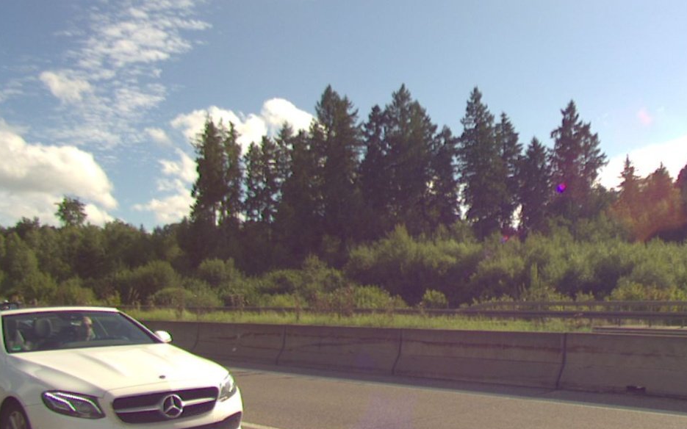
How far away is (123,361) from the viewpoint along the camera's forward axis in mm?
8131

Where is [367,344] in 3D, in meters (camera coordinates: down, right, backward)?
(2.44, 0.48, -13.98)

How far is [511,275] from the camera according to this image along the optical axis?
73.1m

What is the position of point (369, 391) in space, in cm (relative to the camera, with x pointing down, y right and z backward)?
(275, 44, -1160)

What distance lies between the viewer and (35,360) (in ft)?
24.6

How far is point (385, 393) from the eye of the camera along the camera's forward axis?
37.3ft

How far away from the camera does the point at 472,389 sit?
1142 centimetres

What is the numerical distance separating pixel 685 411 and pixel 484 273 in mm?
67036

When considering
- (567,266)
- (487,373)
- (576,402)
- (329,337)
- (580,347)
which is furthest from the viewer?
(567,266)

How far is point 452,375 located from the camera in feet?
39.8

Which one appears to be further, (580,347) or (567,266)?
(567,266)

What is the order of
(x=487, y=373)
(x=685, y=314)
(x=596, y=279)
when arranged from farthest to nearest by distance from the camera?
(x=596, y=279), (x=685, y=314), (x=487, y=373)

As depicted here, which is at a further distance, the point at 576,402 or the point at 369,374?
the point at 369,374

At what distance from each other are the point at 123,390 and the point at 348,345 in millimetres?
7167

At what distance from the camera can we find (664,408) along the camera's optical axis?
8.95 meters

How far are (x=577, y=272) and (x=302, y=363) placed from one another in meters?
55.2

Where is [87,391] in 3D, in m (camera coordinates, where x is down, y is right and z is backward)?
(1.72, -2.50, -7.47)

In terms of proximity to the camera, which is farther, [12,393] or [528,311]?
[528,311]

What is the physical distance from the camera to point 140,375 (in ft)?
26.0

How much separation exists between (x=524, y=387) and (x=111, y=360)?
6.15 m

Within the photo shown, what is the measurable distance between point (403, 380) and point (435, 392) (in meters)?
1.65

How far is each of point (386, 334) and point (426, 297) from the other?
61301 mm

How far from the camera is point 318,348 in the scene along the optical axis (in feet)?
49.4
